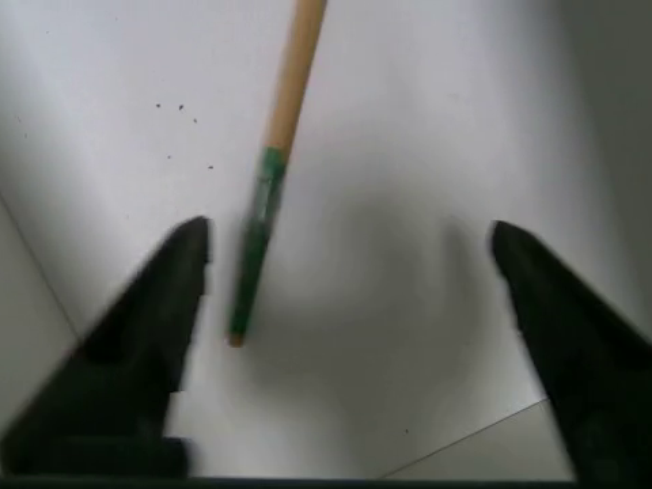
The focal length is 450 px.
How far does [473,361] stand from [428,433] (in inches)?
1.56

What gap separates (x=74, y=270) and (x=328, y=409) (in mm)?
123

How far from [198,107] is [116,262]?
0.071m

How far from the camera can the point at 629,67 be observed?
0.626ft

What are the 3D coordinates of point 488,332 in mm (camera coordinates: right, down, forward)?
(73, 39, 199)

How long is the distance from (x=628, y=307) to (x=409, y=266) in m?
0.109

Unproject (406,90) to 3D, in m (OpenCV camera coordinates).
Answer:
(0.034, -0.064, 0.182)

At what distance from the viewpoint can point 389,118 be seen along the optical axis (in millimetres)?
183

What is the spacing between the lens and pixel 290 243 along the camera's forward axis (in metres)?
0.185

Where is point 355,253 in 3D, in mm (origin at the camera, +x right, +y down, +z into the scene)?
(12, 4, 189)

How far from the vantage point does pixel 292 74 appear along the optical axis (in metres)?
0.170

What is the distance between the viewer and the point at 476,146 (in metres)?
0.188

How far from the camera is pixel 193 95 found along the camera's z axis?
0.172 m

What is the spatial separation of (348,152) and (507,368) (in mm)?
123

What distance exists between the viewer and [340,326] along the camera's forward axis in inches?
7.59

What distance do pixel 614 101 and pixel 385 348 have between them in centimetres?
14.8

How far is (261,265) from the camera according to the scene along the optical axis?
0.183 meters

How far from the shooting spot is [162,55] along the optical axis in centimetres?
16.9
